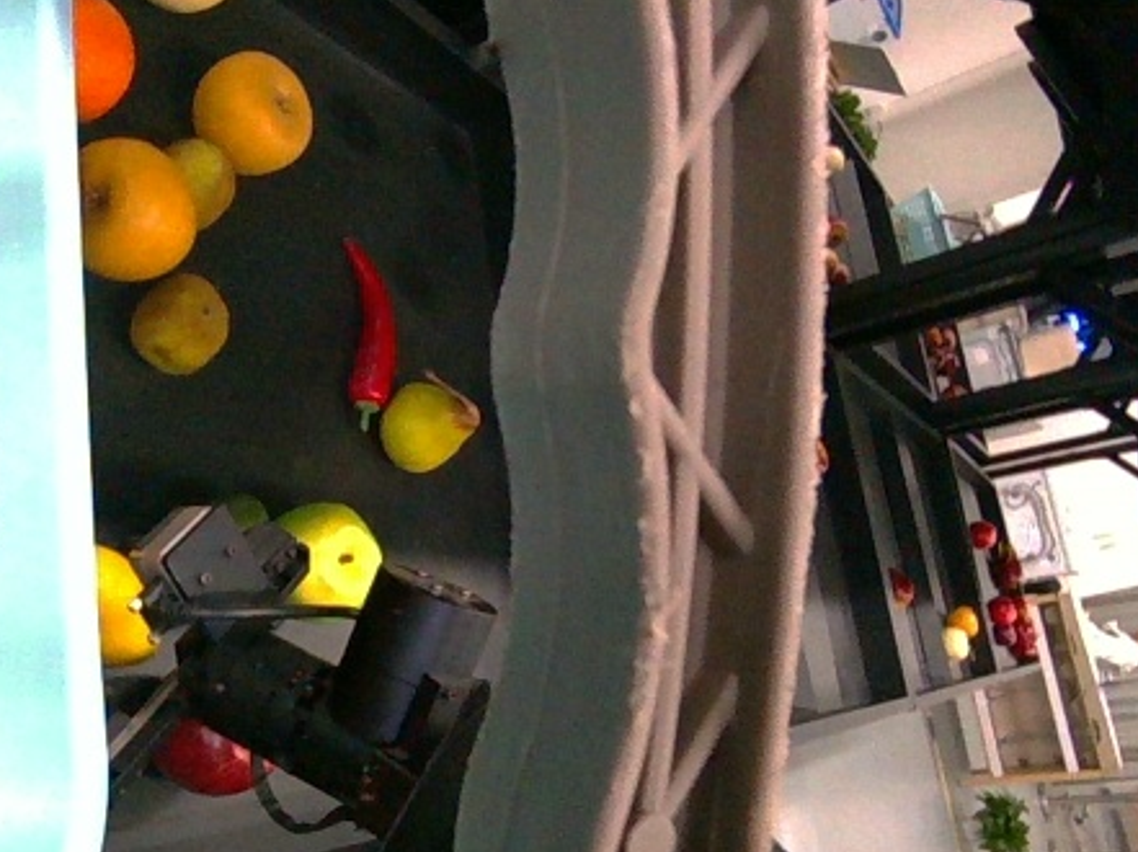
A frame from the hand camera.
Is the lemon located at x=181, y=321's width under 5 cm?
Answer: nope
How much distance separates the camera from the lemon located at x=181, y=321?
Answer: 61.9 cm
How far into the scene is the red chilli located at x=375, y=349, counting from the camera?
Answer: 80.1 cm
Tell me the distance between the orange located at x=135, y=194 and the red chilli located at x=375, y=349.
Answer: 26.1 cm
